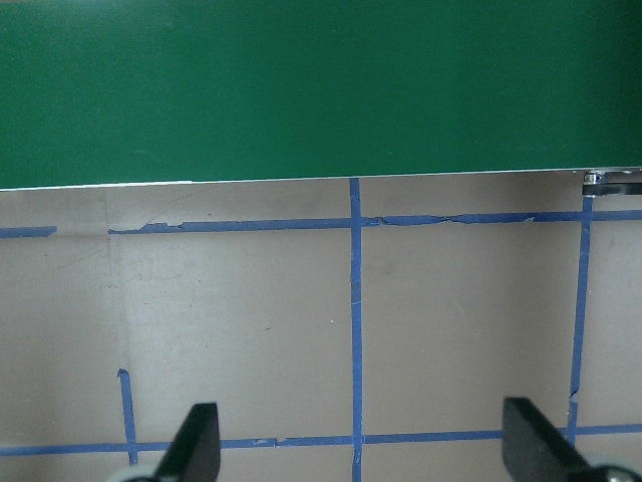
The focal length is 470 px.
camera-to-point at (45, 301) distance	479mm
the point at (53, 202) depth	463mm
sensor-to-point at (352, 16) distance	374mm
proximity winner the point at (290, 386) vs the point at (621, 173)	the point at (621, 173)
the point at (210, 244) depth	474mm
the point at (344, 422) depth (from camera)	509mm
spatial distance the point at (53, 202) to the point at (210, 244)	159mm
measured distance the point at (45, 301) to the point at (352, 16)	407mm
